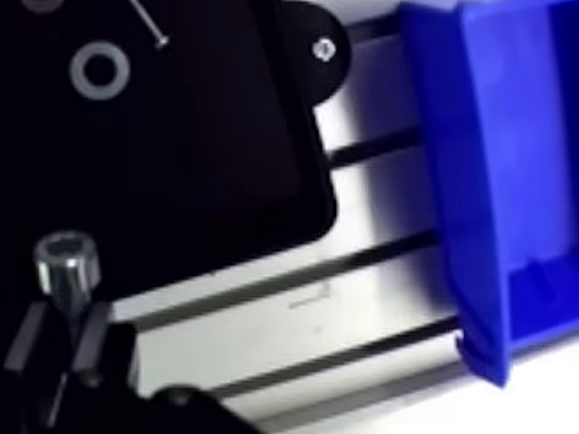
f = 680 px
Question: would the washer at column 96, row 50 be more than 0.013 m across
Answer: Yes.

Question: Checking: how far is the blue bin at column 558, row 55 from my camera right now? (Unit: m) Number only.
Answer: 0.261

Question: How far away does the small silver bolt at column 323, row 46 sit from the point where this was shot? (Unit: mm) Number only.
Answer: 251

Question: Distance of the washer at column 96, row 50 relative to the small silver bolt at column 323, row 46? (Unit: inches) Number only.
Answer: 3.5

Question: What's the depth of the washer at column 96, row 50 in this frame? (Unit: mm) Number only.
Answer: 254

